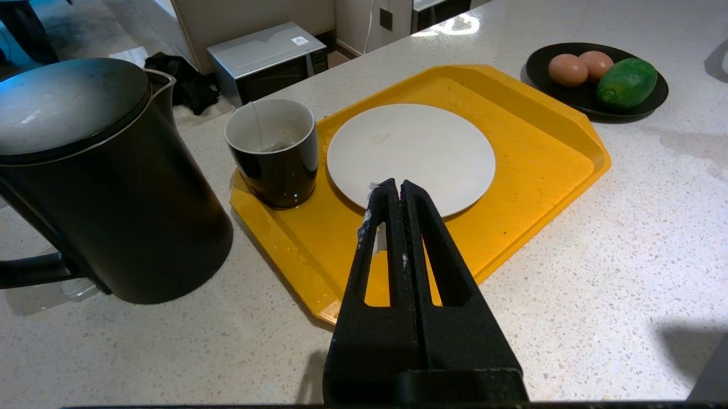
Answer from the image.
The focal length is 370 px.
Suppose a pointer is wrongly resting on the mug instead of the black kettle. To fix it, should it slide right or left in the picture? left
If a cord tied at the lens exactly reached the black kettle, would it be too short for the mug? yes
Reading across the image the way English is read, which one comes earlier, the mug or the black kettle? the black kettle
